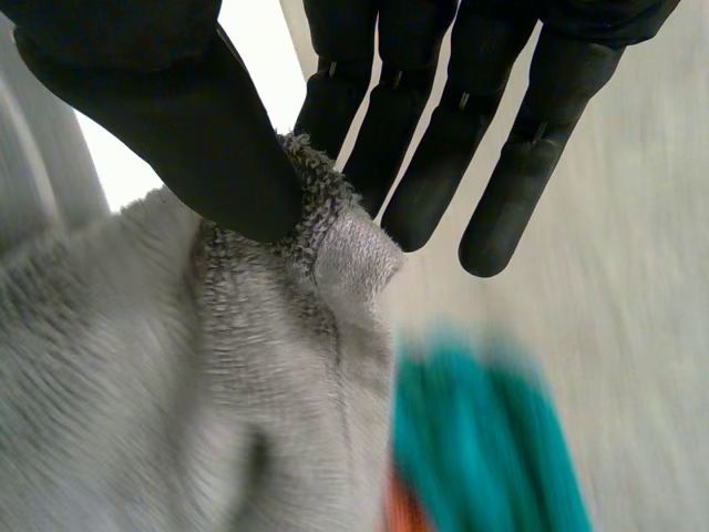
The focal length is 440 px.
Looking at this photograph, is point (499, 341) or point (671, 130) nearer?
point (671, 130)

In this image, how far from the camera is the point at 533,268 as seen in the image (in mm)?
580

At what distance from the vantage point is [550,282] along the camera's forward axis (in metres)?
0.576

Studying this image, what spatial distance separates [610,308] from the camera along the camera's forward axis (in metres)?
0.551

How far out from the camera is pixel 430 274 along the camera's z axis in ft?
2.068

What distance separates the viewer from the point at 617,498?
60.0 cm

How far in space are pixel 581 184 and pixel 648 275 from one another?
0.138 metres

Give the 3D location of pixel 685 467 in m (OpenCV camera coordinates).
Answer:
(0.429, 0.263, 0.556)

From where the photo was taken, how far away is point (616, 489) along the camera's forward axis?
598 mm

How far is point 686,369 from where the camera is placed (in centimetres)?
52.8

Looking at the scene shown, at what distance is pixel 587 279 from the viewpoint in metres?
0.557

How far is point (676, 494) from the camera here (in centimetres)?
57.2

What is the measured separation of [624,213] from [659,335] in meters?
0.157

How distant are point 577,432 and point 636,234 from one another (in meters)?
0.283

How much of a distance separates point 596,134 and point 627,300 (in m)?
0.211

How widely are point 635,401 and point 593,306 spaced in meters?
0.136

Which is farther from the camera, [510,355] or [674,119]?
[510,355]

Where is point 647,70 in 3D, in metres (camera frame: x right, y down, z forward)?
(0.349, -0.226, 0.508)

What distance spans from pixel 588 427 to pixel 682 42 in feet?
1.607

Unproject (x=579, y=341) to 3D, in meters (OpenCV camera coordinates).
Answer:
(0.305, 0.106, 0.577)
